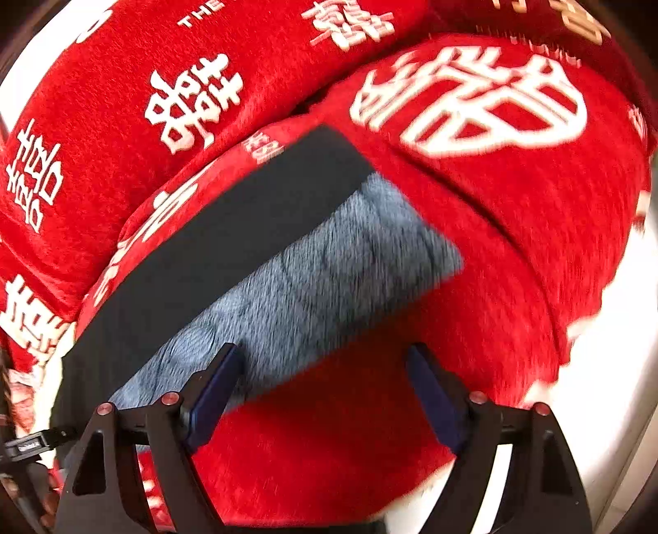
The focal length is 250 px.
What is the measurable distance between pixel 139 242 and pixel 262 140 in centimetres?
24.6

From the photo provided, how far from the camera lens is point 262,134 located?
0.309 meters

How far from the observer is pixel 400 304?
0.127 meters

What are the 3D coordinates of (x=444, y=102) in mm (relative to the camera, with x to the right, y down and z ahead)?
(120, -174, 183)

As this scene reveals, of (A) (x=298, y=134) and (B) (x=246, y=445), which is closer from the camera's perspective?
(B) (x=246, y=445)

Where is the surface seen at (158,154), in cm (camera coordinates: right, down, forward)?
(-29.6, -22.5, 34.5)

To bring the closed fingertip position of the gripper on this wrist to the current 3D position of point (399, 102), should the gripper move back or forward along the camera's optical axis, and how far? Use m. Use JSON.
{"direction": "forward", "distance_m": 0.090}

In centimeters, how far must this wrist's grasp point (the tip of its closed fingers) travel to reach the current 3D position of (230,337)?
5.3

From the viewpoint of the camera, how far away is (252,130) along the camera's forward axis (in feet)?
1.081

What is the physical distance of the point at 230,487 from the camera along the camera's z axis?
105 millimetres

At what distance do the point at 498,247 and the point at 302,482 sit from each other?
0.166 meters

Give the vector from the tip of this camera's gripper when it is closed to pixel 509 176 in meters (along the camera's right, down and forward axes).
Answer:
(0.127, -0.108, 0.000)

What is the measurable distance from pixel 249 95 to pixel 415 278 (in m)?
0.418

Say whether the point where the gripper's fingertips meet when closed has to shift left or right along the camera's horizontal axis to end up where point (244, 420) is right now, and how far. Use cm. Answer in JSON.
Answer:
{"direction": "left", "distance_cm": 4.5}

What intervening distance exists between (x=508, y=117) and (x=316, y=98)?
0.299 metres

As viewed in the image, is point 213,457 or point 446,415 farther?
point 213,457

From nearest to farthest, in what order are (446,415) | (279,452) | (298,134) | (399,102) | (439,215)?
1. (446,415)
2. (279,452)
3. (439,215)
4. (399,102)
5. (298,134)

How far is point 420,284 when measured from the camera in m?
0.126

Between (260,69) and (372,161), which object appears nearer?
(372,161)

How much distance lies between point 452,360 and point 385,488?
0.069 m

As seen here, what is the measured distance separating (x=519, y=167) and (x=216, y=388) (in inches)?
8.74

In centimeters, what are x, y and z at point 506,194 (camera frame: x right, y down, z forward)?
(12.0, -5.5, 12.7)

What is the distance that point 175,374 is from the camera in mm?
131

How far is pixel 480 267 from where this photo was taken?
0.119m

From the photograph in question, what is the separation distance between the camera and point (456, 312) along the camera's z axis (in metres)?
0.114

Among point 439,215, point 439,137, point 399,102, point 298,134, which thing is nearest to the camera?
point 439,215

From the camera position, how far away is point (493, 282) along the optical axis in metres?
0.113
